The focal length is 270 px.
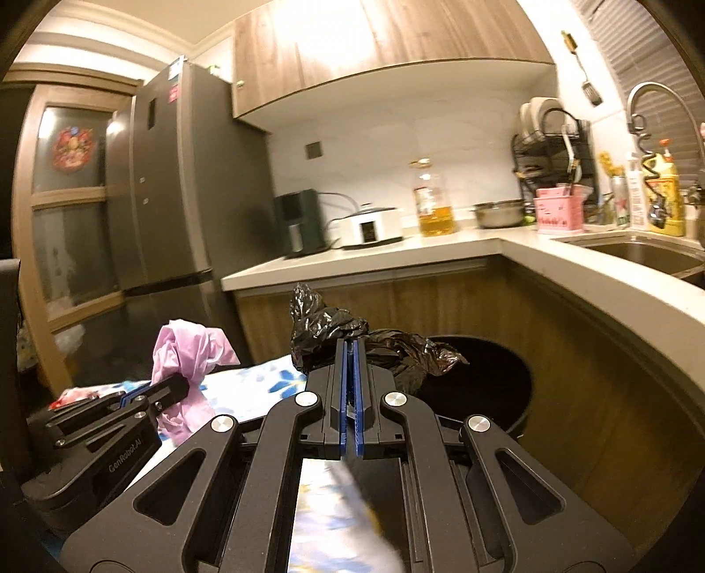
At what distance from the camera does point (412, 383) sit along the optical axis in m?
0.15

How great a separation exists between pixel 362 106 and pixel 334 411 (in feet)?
4.83

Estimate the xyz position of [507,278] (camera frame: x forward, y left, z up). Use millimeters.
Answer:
(719, -483, 7)

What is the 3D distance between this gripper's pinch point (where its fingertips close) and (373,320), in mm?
746

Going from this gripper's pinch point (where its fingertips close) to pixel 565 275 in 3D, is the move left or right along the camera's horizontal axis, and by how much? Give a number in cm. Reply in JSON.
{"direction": "right", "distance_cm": 33.8}

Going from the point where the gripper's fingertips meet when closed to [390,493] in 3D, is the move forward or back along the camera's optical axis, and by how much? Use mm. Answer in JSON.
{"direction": "forward", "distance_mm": 76}

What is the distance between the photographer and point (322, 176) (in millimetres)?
1342

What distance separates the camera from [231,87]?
1001 mm

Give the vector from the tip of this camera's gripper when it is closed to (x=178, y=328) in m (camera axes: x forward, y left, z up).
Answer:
(0.029, 0.121, 0.003)

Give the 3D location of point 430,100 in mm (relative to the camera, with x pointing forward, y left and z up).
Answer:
(1111, -418, 931)

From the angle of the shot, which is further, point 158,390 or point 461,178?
point 461,178

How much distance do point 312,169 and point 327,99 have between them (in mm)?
397

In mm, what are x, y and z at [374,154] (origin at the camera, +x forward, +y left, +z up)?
(1256, -130, 644)

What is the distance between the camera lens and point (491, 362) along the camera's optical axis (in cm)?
31.4

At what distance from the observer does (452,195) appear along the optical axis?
121.2 cm

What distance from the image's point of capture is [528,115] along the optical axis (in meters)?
0.76

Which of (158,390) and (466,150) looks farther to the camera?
(466,150)

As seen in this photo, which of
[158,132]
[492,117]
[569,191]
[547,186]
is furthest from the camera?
[492,117]

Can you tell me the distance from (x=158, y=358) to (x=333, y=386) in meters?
0.14

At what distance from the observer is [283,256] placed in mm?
1395

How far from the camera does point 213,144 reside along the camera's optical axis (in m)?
0.92

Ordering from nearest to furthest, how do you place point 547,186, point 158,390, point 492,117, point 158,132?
1. point 158,390
2. point 158,132
3. point 547,186
4. point 492,117

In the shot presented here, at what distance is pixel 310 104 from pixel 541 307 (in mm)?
1245

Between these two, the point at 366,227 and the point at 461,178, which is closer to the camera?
the point at 366,227

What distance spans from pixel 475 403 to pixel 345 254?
0.67m

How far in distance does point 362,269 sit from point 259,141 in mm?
1008

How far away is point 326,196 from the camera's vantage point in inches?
53.24
